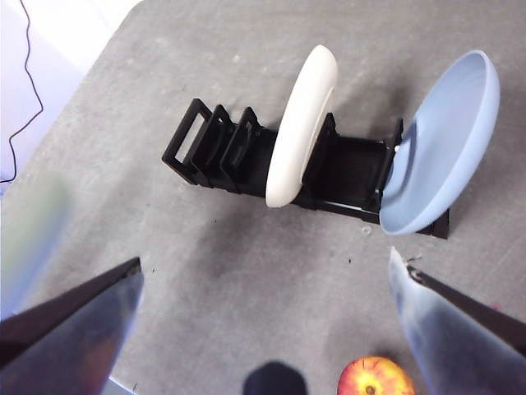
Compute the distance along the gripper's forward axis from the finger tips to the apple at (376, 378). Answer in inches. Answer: 5.6 inches.
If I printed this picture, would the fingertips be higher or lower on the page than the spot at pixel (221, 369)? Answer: Higher.
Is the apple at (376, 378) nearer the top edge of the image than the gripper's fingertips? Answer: No.
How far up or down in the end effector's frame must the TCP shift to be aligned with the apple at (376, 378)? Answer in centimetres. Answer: 20.7 centimetres down.
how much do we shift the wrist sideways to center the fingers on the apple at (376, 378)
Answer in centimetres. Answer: 9.8 centimetres to the right.
